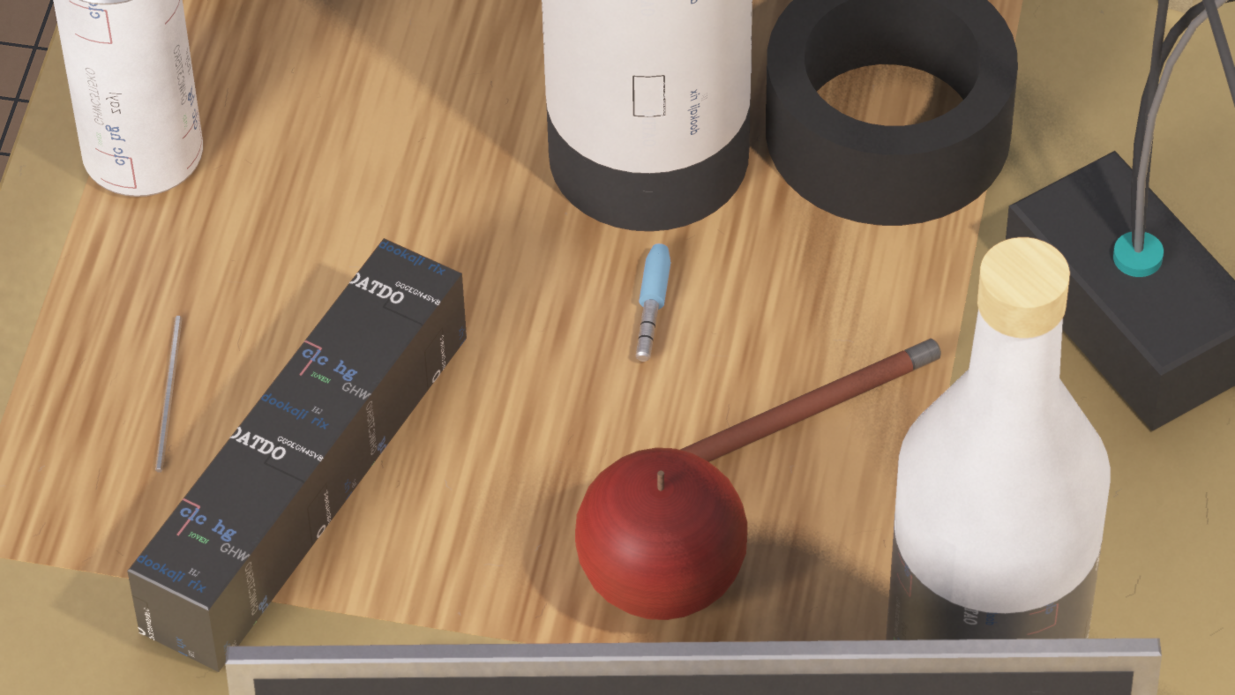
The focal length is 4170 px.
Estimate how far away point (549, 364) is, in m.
1.759
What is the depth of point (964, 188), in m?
1.796
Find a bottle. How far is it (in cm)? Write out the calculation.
Pixel: (1002, 477)
Opposite edges: (906, 435), (1104, 449)
Size in the image = √((1104 - 906)² + (449 - 435)²) = 198 px
Real size ≈ 7.1 cm
Distance = focal length · real size / size in the image = 4170 · 7.1 / 198 = 149.5 cm
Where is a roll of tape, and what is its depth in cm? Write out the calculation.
Pixel: (885, 156)
Opposite edges: (766, 112), (1013, 112)
Size in the image = 1013 - 766 = 247 px
Real size ≈ 10.6 cm
Distance = focal length · real size / size in the image = 4170 · 10.6 / 247 = 179.0 cm
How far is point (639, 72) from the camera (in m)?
1.717
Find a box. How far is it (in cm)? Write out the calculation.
Pixel: (298, 455)
Opposite edges: (157, 641), (439, 263)
Size in the image = √((439 - 157)² + (641 - 263)²) = 472 px
Real size ≈ 19.8 cm
Distance = focal length · real size / size in the image = 4170 · 19.8 / 472 = 174.9 cm
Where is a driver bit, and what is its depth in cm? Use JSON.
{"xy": [168, 393], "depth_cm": 174.9}
